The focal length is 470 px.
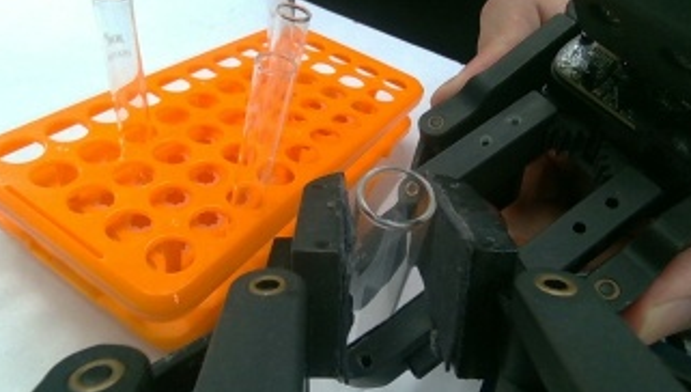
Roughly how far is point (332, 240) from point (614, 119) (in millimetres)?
86

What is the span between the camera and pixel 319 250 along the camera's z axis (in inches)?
3.04

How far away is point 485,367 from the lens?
83 millimetres

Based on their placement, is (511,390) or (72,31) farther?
(72,31)

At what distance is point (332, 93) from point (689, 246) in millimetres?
224

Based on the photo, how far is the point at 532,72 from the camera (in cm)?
14.0

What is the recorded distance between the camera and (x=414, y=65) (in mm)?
457

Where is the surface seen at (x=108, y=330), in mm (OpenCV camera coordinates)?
(-103, 58, 198)

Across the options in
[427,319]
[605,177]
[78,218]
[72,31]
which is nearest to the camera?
[427,319]

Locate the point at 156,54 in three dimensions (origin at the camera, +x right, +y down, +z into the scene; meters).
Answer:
(-0.155, -0.115, 0.380)

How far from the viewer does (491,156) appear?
133 mm

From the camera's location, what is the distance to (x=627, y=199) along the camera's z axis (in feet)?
0.37

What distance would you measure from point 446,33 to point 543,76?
3.187 ft

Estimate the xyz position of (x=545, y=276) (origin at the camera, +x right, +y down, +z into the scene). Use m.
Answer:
(0.031, 0.013, 0.073)

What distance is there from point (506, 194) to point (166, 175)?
14.3 centimetres

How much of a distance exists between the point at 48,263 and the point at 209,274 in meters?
0.08

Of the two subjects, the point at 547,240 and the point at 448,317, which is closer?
the point at 448,317

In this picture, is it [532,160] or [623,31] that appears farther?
[532,160]

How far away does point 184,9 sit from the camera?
17.87 inches

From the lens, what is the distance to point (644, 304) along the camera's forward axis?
0.11 meters

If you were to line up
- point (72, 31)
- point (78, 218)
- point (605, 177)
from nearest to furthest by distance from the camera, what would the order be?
point (605, 177) → point (78, 218) → point (72, 31)

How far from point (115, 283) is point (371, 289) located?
0.11 meters

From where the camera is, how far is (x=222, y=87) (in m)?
0.28
